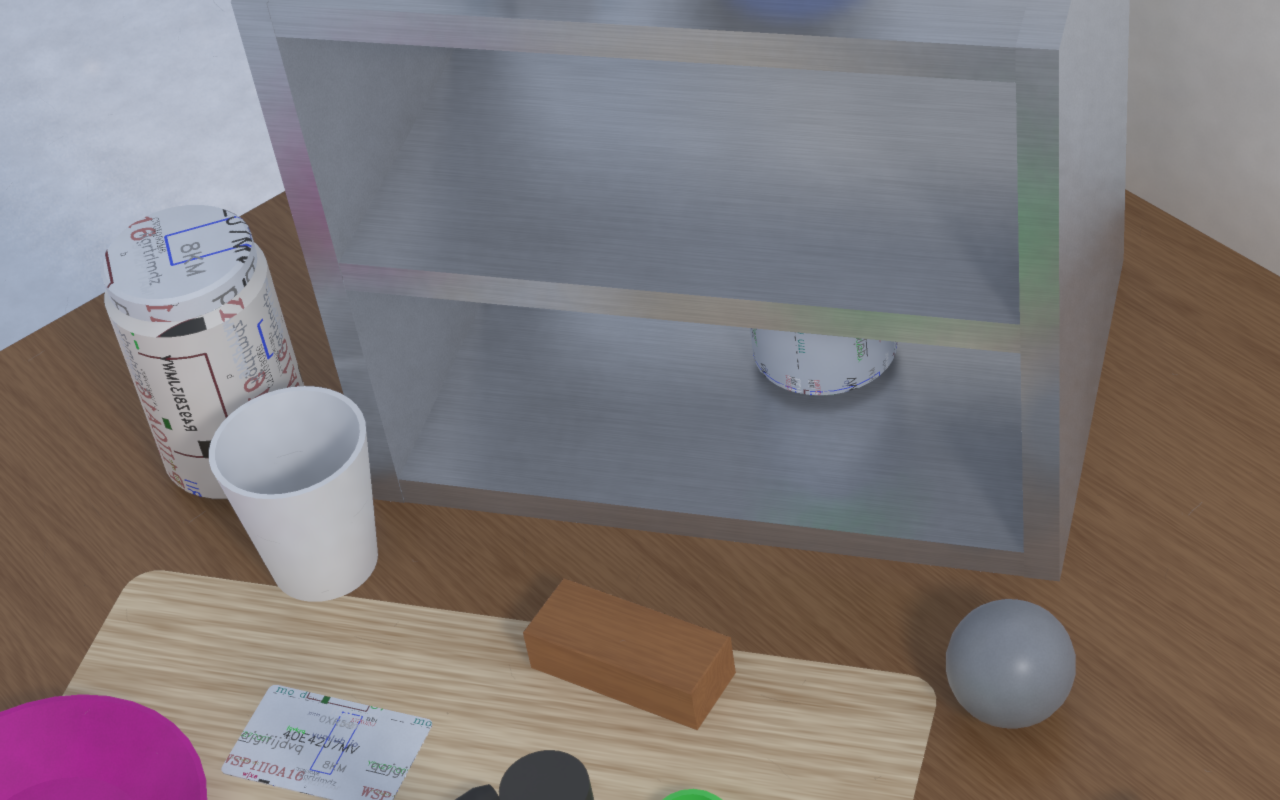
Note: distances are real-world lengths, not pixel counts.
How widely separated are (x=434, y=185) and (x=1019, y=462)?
312mm

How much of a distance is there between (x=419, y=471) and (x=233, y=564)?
4.09 inches

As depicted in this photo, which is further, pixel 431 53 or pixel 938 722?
pixel 431 53

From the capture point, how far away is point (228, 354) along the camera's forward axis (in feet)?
3.776

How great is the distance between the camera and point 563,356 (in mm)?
1243

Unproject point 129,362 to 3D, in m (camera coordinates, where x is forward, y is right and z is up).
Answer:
(1.168, -0.252, 0.019)

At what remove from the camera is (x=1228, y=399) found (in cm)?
118.3

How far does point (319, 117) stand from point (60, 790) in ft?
1.087

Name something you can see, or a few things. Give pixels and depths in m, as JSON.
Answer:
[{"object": "jar", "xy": [195, 329], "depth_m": 1.135}, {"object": "block", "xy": [630, 653], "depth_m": 1.075}]

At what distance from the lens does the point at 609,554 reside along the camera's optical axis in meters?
1.159

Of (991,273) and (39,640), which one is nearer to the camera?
(991,273)

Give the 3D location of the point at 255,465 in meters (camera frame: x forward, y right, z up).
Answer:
(1.157, -0.188, -0.032)

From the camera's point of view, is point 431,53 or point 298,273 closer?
point 431,53

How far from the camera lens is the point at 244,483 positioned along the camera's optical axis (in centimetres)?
115.0

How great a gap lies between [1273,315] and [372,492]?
0.473m

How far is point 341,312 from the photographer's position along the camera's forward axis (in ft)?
3.659

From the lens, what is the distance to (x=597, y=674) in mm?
1084

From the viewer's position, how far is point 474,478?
3.887ft
